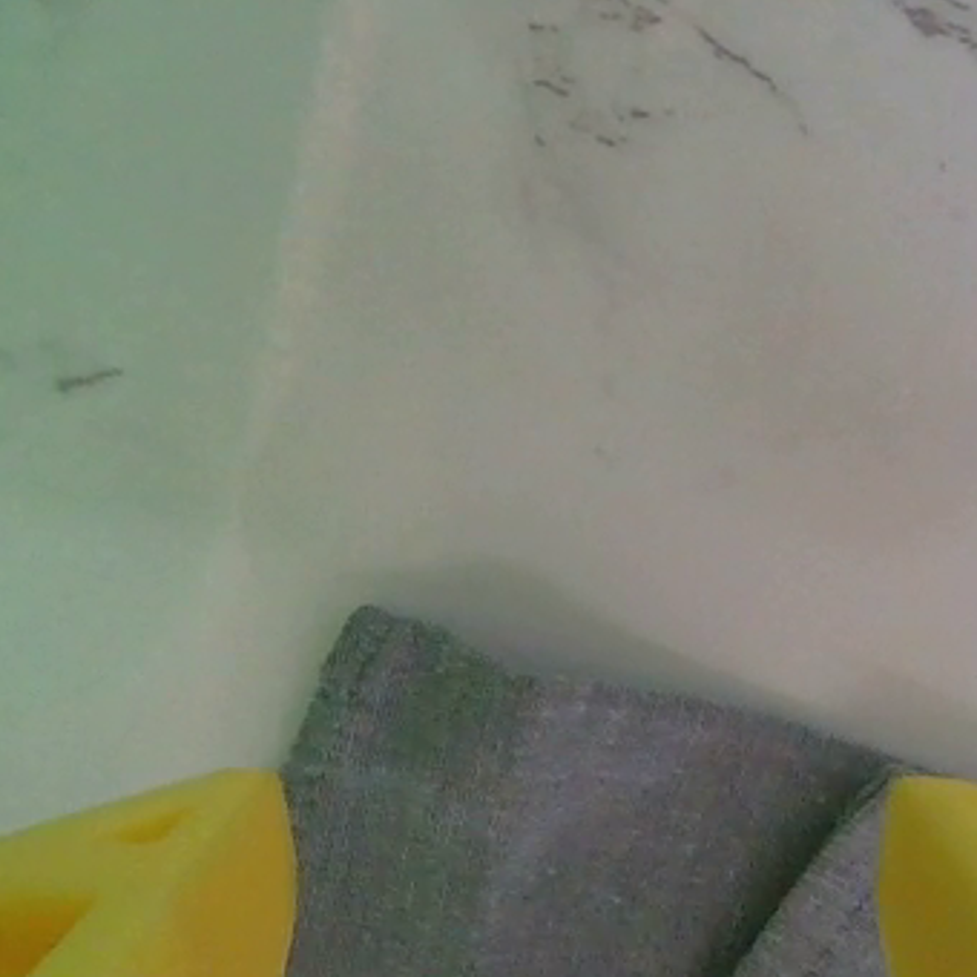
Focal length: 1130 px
Operator: Which way in the onboard image, up or down, gets the tool pointing at the grey cloth @ (544,863)?
Robot: down
Operator: How far in front of the end effector tip, along its axis, is the grey cloth @ (544,863) (cm)?
Robot: 1.6 centimeters
Operator: How far apart sideways are the gripper tips and the grey cloth @ (544,863), and in what direction (cm)?
Robot: 0.5 centimeters to the left
